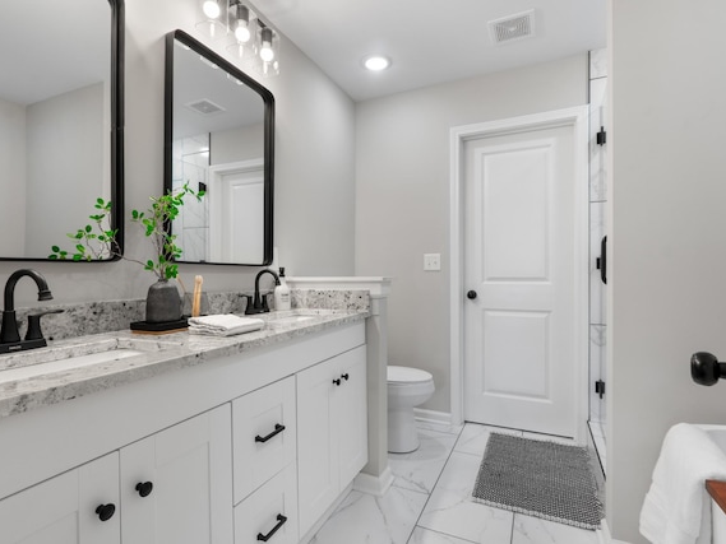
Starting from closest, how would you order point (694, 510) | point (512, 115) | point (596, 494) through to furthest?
point (694, 510), point (596, 494), point (512, 115)

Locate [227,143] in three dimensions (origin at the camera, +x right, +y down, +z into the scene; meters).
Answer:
(-0.63, -0.60, 1.82)

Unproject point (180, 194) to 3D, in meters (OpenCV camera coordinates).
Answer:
(-0.68, -0.29, 1.46)

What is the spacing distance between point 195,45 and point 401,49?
4.10 ft

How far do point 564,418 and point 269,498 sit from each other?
6.89ft

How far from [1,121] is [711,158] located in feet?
7.00

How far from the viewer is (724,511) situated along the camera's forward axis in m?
0.90

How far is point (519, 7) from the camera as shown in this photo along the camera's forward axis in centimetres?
204

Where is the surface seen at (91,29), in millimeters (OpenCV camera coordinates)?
(-882, -786, 1259)

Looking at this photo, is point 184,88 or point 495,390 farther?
point 495,390

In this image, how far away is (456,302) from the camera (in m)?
2.70

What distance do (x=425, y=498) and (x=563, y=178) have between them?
206cm

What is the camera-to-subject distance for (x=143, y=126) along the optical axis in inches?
56.4

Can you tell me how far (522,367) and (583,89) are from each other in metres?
1.80

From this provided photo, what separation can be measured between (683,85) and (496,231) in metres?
1.43

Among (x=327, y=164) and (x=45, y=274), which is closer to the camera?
(x=45, y=274)

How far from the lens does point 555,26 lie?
85.8 inches

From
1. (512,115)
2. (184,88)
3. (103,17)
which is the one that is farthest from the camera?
(512,115)

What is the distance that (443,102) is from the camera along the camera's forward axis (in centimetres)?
279

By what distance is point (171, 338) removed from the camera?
1.17 m

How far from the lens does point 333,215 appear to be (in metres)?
2.74

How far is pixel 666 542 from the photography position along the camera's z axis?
3.59 feet

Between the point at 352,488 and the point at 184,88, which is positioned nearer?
the point at 184,88
